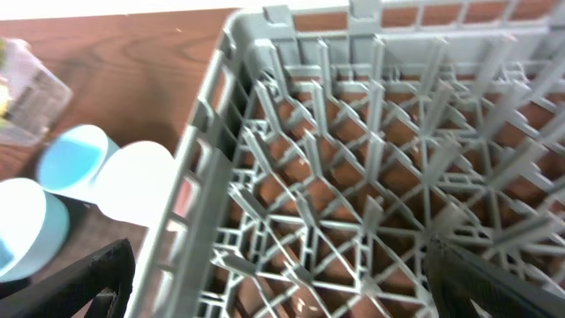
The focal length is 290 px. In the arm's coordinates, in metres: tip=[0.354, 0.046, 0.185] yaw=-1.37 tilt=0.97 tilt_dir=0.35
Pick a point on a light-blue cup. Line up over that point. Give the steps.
Light-blue cup: at (73, 159)
Going straight down, the gripper lands at: (323, 299)
Offset right in the image ~ -0.259 m
Offset up in the image ~ 0.135 m
Image right, in the arm's axes = (cos(yaw), sin(yaw)) = (cos(-1.37), sin(-1.37)) = (0.199, -0.980)
Image up, in the arm's axes = (-sin(yaw), cos(yaw)) = (0.980, 0.199)
Move = offset right * image right + offset up * image up = -0.259 * (0.199, -0.980) + 0.135 * (0.980, 0.199) = (0.081, 0.281) m
New position = tip + move = (0.354, 0.046) + (0.081, 0.281) = (0.435, 0.327) m
Distance to move = sqrt(0.081**2 + 0.281**2) = 0.292 m
Lined up before the move (within 0.02 m)? 0.292 >= 0.02, so no
